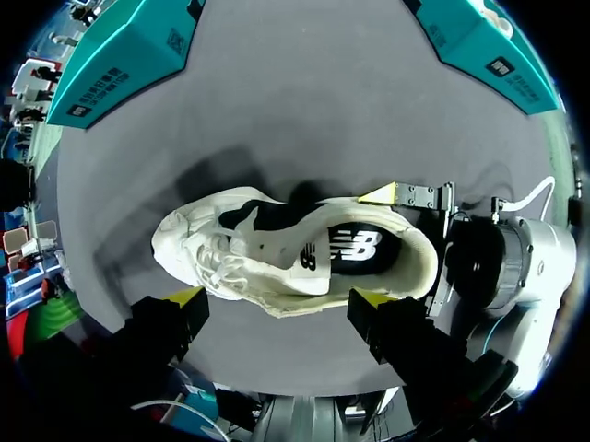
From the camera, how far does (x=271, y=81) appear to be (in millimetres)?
198

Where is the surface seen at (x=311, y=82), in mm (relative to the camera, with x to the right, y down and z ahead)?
(29, -167, 192)

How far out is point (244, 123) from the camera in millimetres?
210

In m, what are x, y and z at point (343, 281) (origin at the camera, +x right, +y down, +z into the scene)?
(0.051, 0.055, 0.165)

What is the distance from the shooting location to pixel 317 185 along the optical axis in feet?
0.694

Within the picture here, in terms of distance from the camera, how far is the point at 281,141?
209 millimetres

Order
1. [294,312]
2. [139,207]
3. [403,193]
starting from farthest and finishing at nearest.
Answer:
[139,207]
[403,193]
[294,312]

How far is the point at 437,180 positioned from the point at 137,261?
0.477 m

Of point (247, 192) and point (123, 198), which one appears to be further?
point (123, 198)

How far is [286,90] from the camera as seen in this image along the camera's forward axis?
0.650ft

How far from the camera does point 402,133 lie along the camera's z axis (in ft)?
0.617

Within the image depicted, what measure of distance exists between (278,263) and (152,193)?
0.238 meters

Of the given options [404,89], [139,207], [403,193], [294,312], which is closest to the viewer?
[294,312]

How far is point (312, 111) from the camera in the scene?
0.199 meters

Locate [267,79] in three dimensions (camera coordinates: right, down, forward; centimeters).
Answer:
(-2.4, -17.6, 19.8)

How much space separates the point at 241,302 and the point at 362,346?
0.639 feet

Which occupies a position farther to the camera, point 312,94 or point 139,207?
point 139,207

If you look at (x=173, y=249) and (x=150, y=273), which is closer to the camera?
(x=173, y=249)

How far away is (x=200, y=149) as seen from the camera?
0.221m

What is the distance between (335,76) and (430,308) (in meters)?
0.279

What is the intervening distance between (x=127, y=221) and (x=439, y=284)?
17.32 inches

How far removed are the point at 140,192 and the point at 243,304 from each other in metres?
0.235

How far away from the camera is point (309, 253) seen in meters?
0.138
